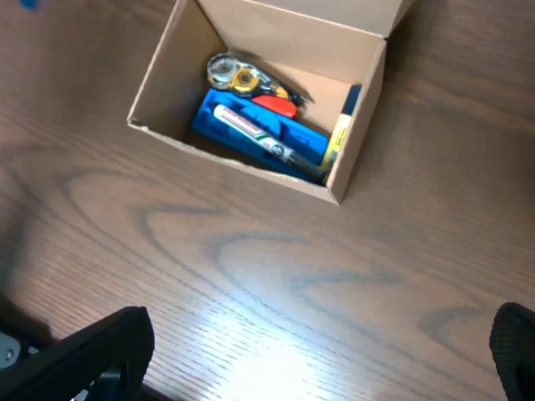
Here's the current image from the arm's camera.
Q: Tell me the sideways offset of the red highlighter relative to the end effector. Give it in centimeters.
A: 4.7 to the left
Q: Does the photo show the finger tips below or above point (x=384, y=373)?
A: above
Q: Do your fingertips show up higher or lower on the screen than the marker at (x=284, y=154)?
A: lower
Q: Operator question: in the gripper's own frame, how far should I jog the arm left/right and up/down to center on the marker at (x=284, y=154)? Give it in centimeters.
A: 3.4 to the left and 3.6 down
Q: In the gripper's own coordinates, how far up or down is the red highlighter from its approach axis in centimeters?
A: 0.4 up
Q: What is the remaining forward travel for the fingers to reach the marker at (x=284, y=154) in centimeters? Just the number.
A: 26.9
